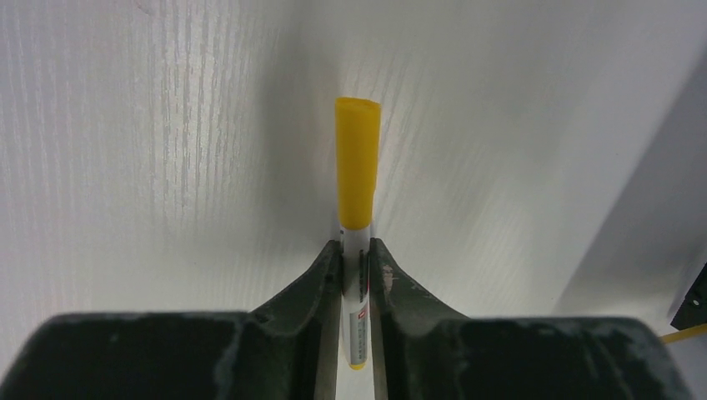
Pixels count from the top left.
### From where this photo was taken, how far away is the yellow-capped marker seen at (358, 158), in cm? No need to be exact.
It's 11 centimetres away.

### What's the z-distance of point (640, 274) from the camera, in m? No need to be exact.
0.20 metres from the camera.

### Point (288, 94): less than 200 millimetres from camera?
Yep

